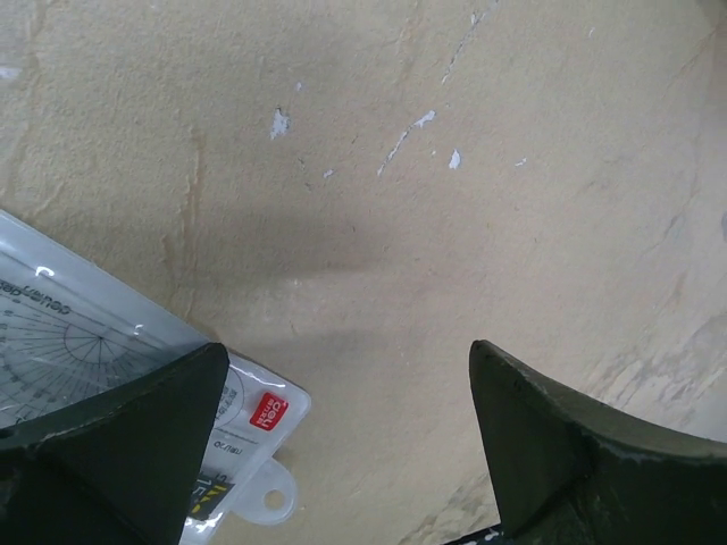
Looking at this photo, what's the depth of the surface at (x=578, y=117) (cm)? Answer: I'd say 19.5 cm.
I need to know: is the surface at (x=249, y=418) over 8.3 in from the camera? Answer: Nope.
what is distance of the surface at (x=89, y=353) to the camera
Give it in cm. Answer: The camera is 13.0 cm from the surface at (x=89, y=353).
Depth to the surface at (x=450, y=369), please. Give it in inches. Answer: Estimated at 8.6 in.
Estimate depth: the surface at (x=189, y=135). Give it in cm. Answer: About 12.1 cm.
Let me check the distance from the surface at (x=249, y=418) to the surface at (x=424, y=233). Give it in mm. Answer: Around 98 mm.
